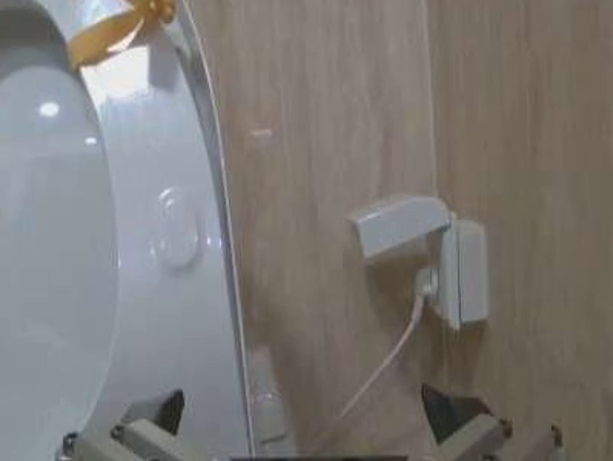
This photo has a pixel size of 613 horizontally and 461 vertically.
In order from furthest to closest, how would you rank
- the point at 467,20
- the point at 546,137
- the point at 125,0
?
the point at 467,20, the point at 546,137, the point at 125,0

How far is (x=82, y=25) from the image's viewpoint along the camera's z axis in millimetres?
407

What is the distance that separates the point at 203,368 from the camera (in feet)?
1.154

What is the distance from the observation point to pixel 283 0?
28.84 inches

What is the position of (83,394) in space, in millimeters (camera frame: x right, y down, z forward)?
(-188, 104, 408)

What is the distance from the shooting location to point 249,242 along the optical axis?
0.717 meters

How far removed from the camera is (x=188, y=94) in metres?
0.393

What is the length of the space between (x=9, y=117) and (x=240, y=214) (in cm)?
33.9

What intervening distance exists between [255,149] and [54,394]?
1.290ft

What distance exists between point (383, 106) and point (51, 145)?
46.5 cm

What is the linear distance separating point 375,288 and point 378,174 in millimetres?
124

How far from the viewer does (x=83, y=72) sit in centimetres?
39.7

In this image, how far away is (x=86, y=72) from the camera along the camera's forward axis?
0.397 metres

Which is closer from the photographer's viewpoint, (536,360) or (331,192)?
(536,360)

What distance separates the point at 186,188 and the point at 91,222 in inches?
4.24

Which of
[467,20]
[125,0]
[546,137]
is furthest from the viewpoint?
[467,20]

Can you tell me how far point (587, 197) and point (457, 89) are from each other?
27.4cm

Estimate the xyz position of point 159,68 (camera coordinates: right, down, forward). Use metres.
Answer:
(-0.119, -0.098, 0.399)

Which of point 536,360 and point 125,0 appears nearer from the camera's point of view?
point 125,0

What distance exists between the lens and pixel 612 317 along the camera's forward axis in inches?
15.71

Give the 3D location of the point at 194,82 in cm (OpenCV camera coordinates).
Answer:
(-9.1, -9.1, 40.5)

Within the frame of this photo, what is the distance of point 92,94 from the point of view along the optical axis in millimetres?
392

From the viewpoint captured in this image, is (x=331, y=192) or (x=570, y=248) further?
(x=331, y=192)
